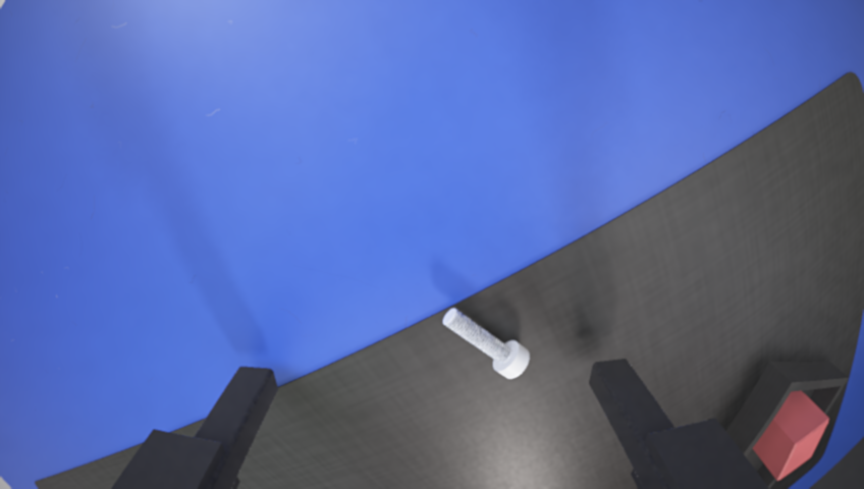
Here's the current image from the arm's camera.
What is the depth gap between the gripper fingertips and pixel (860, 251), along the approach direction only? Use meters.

0.012

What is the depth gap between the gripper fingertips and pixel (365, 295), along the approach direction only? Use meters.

0.007

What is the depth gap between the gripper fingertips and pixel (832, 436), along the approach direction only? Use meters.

0.022

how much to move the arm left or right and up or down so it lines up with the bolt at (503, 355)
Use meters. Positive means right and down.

0.022, -0.011

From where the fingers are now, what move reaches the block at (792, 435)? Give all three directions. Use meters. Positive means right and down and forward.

0.183, 0.050, -0.016

